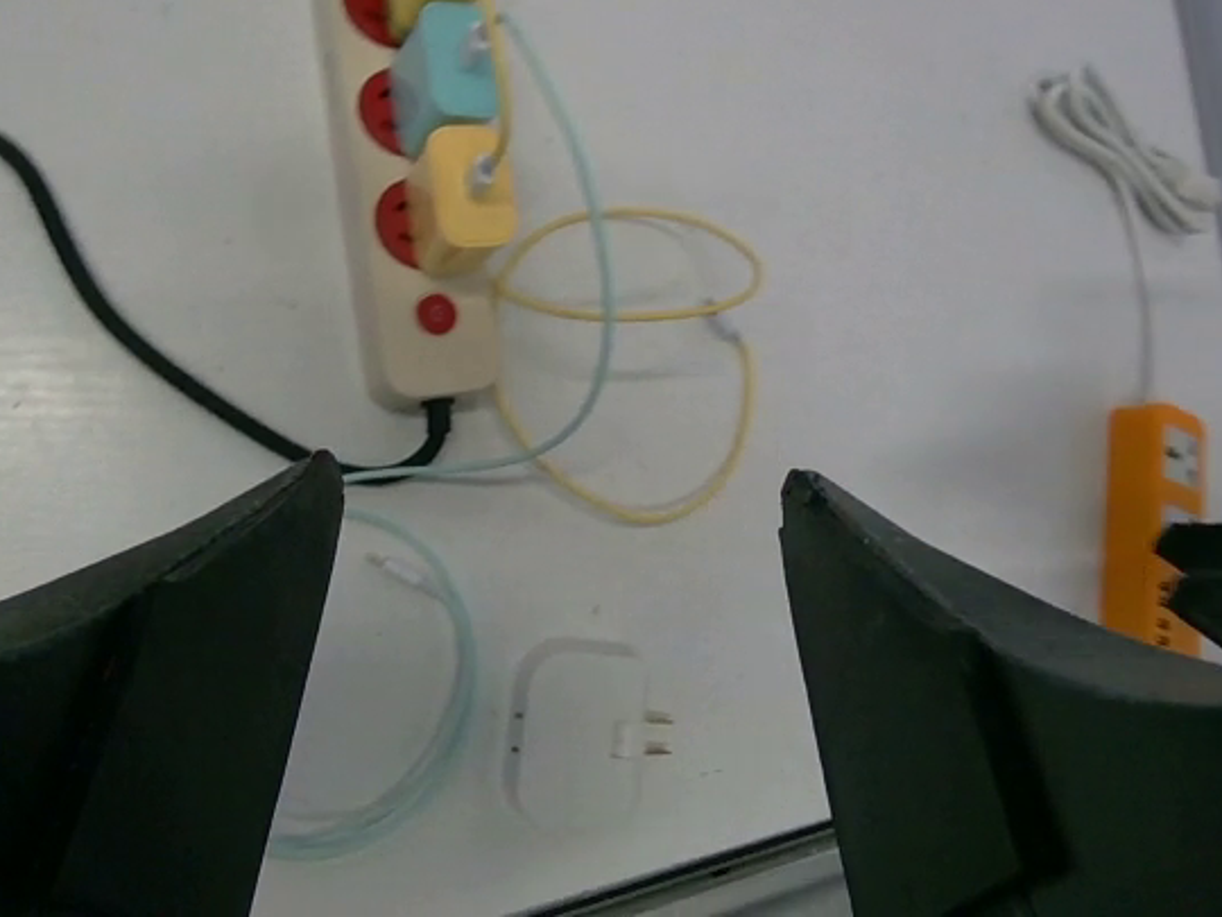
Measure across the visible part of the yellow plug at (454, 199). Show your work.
Physical size ≈ 3.7 cm
Edge pixels: (411, 205), (512, 192)
Size in pixels = sqrt((512 - 411)^2 + (205 - 192)^2) = 102 px
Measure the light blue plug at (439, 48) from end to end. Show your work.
Physical size ≈ 4.2 cm
Edge pixels: (433, 3), (449, 124)
Size in pixels = sqrt((449 - 433)^2 + (124 - 3)^2) = 122 px
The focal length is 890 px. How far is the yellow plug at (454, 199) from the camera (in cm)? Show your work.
Depth = focal length * physical size / size in pixels = 890 * 3.7 / 102 = 32.3 cm
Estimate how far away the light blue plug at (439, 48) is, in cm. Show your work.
Depth = focal length * physical size / size in pixels = 890 * 4.2 / 122 = 30.6 cm
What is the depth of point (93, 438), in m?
0.302
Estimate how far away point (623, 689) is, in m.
0.360
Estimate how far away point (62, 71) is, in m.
0.315
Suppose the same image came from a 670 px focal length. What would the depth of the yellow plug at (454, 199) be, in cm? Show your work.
Depth = focal length * physical size / size in pixels = 670 * 3.7 / 102 = 24.3 cm
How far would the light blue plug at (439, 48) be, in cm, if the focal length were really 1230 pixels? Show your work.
Depth = focal length * physical size / size in pixels = 1230 * 4.2 / 122 = 42.3 cm
